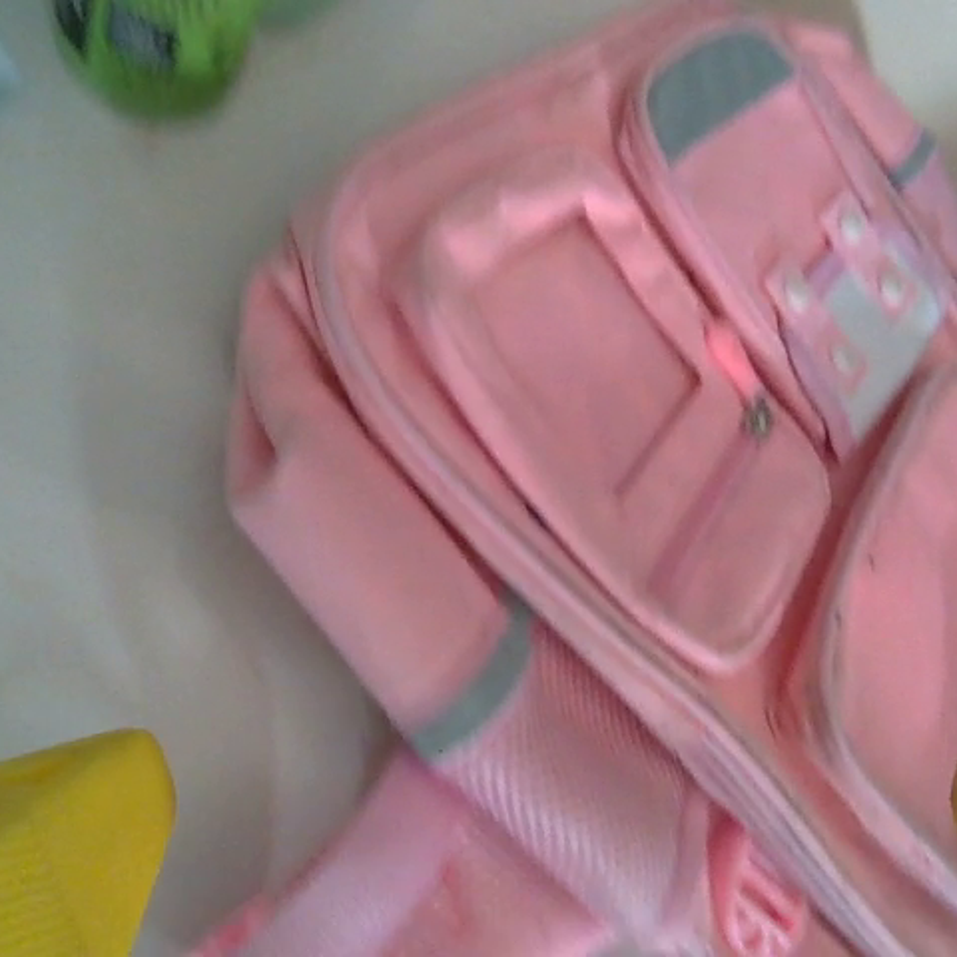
Input: The bag at column 706, row 499 is on the left or the right of the end effector?
Output: right
Input: Tell me how much farther the gripper must advance to line up with the bag at column 706, row 499. Give it in inches.
Output: 6.0
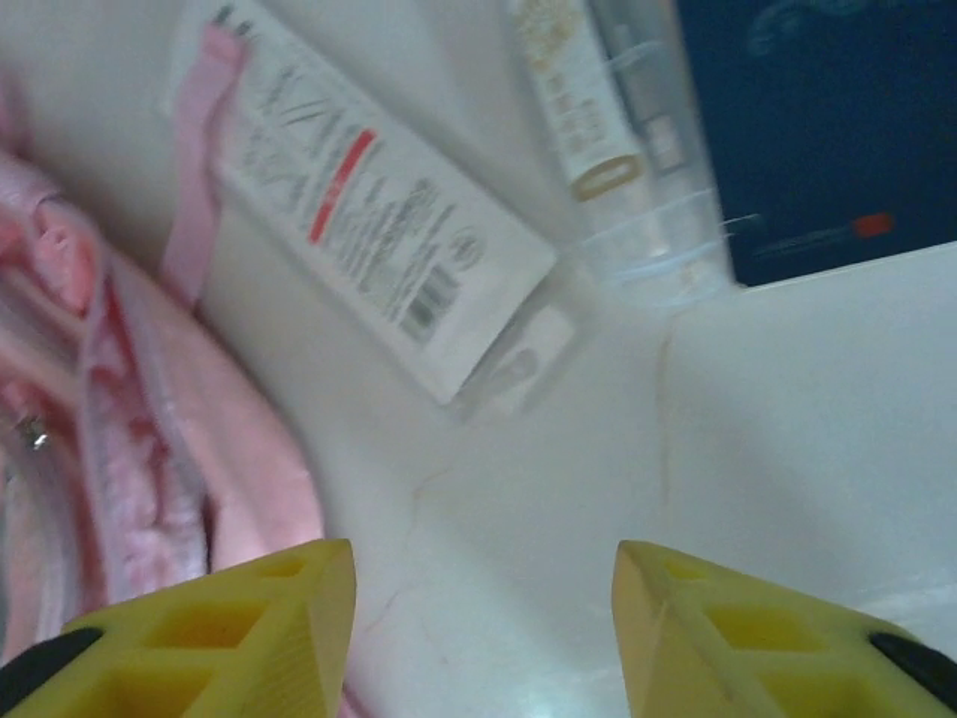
Input: The tube at column 598, row 120 is on the left or the right of the end effector?
Output: right
Input: Tell me how much farther the gripper must advance to line up with the tube at column 598, row 120. Give it in inches.
Output: 4.7
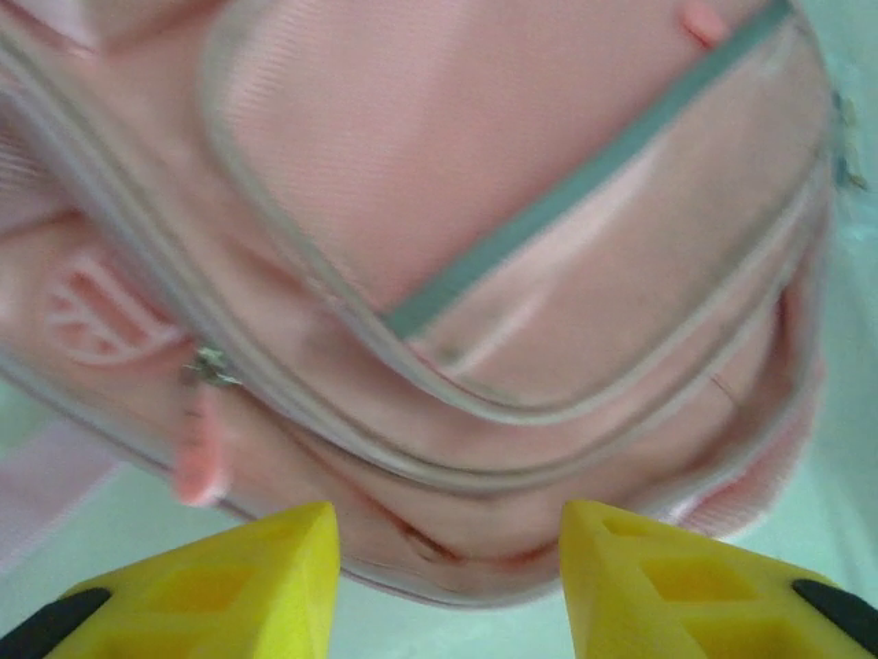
Input: Tell me how much farther the gripper must advance to line up with the student bag at column 453, row 249. Give it in inches.
Output: 2.8
